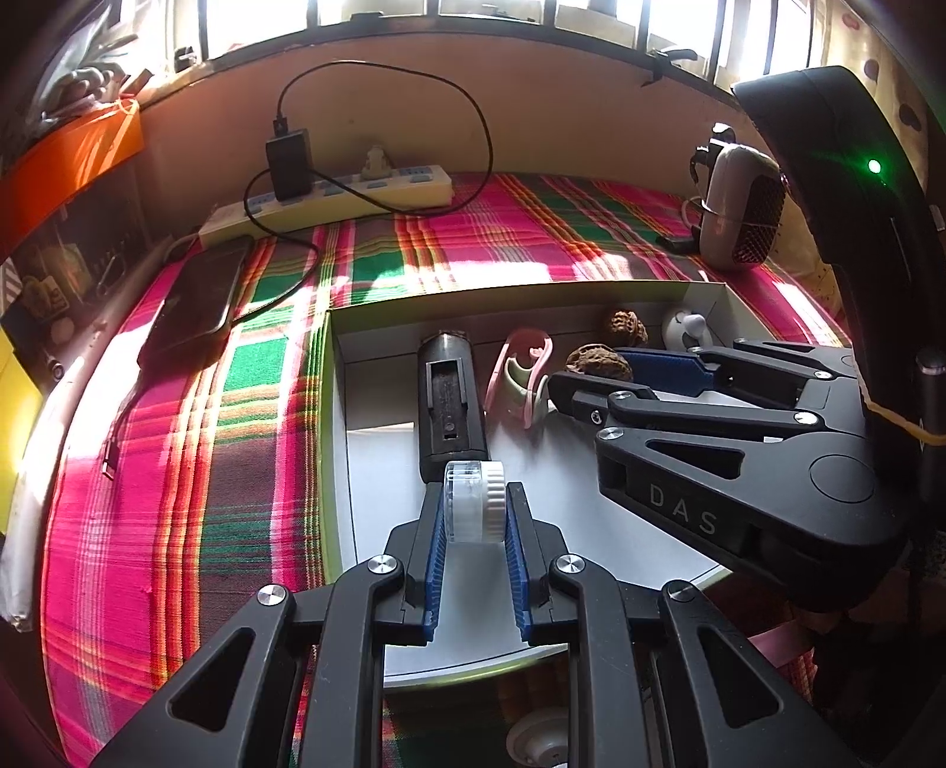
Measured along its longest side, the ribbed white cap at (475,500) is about 3 cm.
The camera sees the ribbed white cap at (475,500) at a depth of 11 cm.
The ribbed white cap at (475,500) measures 2 cm across.
